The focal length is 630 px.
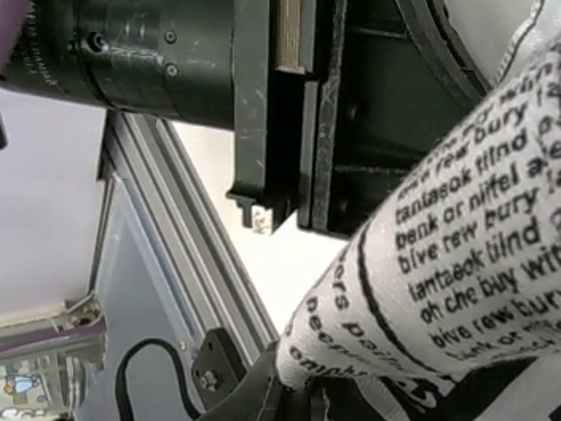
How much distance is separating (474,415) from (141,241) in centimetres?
39.7

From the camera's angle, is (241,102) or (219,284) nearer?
(241,102)

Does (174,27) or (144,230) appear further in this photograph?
(144,230)

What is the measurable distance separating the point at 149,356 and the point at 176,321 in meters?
0.09

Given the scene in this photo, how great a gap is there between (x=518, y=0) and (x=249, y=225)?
0.12 meters

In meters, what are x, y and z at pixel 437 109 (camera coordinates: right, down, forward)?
(0.044, -0.028, 0.176)

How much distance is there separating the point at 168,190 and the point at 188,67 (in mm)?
325

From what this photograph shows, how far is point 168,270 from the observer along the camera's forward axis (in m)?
0.52

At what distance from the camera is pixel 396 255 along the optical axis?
0.09 m

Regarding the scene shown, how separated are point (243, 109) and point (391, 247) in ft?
0.32

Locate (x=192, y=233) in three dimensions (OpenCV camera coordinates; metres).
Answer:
(-0.065, 0.018, 0.473)

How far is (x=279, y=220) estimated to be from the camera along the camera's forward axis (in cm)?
19.4

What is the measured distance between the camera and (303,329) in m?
0.11

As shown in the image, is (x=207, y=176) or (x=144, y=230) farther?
(x=144, y=230)

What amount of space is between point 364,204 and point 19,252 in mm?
520

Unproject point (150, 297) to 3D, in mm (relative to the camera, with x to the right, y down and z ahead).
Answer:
(-116, 78, 565)

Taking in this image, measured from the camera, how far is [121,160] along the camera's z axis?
584 millimetres

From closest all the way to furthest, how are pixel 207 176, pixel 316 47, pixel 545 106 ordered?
1. pixel 545 106
2. pixel 316 47
3. pixel 207 176

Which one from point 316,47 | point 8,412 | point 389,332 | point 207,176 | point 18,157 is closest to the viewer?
point 389,332

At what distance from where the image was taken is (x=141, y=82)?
0.652 feet

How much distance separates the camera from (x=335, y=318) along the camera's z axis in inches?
3.99

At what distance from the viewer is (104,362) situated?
2.389 ft

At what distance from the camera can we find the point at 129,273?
0.60 m
